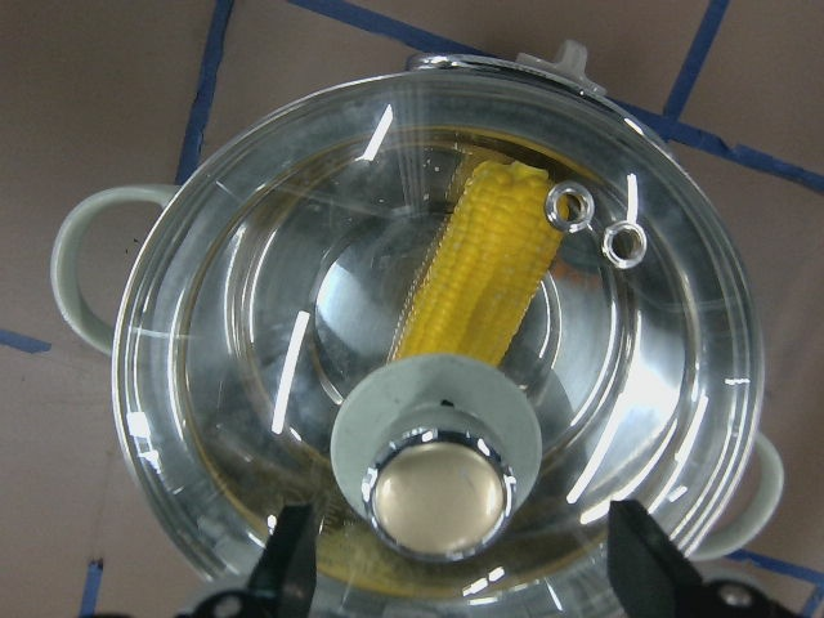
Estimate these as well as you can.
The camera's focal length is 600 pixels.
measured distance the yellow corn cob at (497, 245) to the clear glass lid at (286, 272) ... 11.0 centimeters.
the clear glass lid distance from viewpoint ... 29.7 centimeters.
